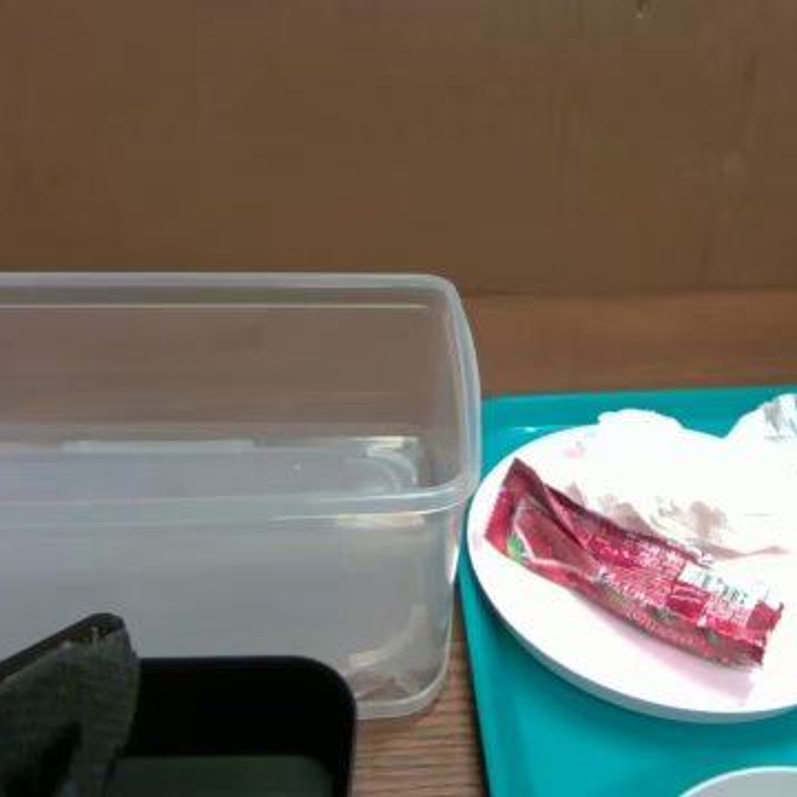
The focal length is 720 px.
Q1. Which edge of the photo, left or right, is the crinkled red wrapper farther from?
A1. left

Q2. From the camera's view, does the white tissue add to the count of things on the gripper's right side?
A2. yes

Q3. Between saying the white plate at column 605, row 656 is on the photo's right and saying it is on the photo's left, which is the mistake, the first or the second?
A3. the second

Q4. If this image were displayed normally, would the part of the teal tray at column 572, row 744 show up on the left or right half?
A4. right

